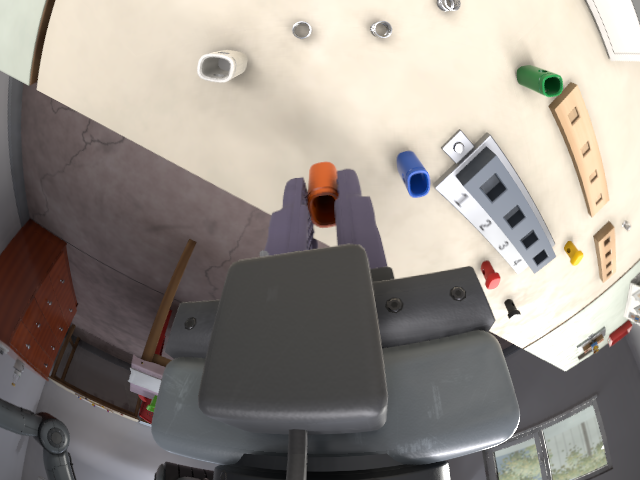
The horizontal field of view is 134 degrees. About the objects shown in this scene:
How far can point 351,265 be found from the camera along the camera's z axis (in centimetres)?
5.2

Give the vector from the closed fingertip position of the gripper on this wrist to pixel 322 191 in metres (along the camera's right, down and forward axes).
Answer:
(-0.001, 0.002, -0.018)

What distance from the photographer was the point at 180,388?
59 millimetres

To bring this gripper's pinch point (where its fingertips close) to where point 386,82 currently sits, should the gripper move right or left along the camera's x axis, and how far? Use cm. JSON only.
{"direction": "right", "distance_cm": 4.6}

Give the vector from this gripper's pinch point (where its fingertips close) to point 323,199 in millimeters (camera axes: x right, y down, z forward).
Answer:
(0, 1, 14)

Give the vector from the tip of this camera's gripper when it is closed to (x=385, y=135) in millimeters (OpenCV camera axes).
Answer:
(49, -57, 46)

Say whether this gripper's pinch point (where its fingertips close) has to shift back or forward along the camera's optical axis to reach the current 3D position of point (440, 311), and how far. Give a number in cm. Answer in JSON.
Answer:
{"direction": "back", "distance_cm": 9.3}

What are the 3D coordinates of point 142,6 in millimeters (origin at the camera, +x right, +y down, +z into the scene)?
(-132, -174, 118)

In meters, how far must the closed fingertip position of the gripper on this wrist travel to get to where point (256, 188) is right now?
0.101

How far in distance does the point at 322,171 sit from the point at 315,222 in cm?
3.0

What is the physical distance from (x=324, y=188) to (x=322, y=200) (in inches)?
1.13

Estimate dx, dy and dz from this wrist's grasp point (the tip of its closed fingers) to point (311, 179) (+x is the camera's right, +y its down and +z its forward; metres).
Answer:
(-0.007, -0.008, -0.005)

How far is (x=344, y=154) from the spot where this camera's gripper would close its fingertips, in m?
0.075

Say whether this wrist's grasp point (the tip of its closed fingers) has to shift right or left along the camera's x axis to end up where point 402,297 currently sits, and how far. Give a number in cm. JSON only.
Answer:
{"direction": "right", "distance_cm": 1.9}

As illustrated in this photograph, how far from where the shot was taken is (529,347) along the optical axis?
1.796 ft

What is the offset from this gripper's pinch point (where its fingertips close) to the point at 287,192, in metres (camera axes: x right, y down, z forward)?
(-0.019, 0.002, -0.018)

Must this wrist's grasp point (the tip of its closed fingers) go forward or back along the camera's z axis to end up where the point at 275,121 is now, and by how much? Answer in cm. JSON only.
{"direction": "forward", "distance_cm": 3.8}

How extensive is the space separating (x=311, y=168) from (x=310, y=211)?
0.107ft

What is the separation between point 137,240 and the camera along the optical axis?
52.32 inches

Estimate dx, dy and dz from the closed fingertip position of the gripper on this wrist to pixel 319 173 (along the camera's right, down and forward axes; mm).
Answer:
(-3, -11, -3)
